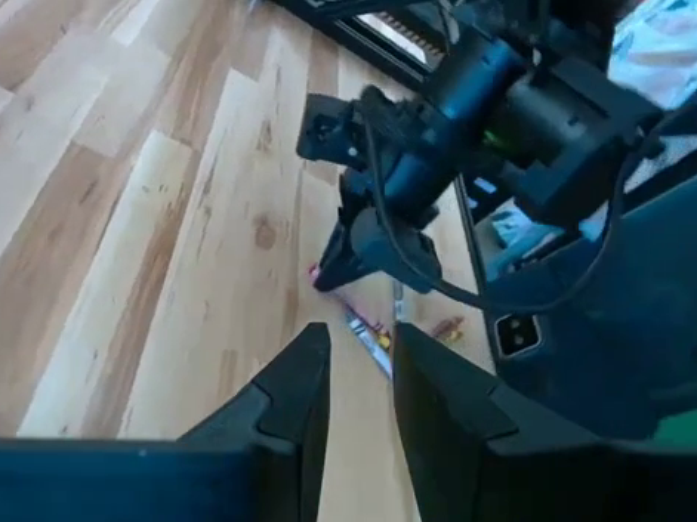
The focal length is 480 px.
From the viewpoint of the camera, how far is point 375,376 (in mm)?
370

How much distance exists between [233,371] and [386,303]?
0.553 feet

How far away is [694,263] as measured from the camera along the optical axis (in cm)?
122.8

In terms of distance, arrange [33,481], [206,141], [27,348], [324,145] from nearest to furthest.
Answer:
1. [33,481]
2. [27,348]
3. [324,145]
4. [206,141]

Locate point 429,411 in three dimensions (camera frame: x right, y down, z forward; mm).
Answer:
(13, 24, 77)

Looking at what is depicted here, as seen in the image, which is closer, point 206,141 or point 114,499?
point 114,499

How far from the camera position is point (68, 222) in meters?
0.287

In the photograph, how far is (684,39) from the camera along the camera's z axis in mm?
2107

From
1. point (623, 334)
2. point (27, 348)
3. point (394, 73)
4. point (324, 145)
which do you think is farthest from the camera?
point (623, 334)

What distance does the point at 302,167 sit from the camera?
18.28 inches

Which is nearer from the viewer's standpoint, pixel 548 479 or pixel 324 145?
pixel 548 479

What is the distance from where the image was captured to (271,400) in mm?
68

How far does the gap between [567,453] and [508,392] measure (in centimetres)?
2.8

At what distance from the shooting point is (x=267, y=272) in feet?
1.189

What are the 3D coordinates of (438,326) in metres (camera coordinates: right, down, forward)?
(0.083, 0.060, 0.450)

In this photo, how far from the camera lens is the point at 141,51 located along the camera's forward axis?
0.416m

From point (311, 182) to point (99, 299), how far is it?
23.7 centimetres

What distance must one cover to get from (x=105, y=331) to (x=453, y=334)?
0.990ft

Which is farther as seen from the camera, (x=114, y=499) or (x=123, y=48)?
(x=123, y=48)

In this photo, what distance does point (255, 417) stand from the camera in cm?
6.3

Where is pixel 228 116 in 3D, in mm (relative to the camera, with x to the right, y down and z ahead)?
(-112, -135, 440)

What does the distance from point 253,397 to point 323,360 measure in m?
0.017

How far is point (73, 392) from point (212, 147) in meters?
0.235
